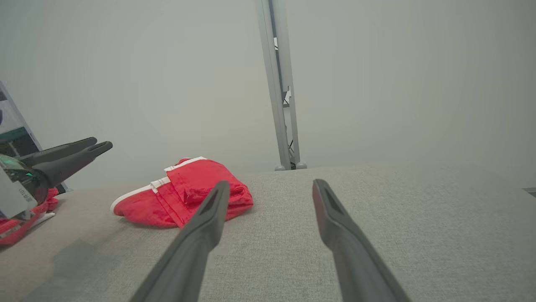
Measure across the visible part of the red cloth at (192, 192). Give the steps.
Real size ≈ 21.1 cm
Opposite edges: (113, 207), (243, 184)
Size in the image = √((243 - 113)² + (207 - 184)²) = 132 px
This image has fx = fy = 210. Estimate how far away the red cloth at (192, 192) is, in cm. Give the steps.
Distance = focal length × real size / size in the image = 210 × 21.1 / 132 = 33.6 cm
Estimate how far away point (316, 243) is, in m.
0.235
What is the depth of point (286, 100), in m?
0.653
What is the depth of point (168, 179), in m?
0.363
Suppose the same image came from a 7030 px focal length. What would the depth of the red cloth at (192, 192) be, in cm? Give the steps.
Distance = focal length × real size / size in the image = 7030 × 21.1 / 132 = 1123.7 cm
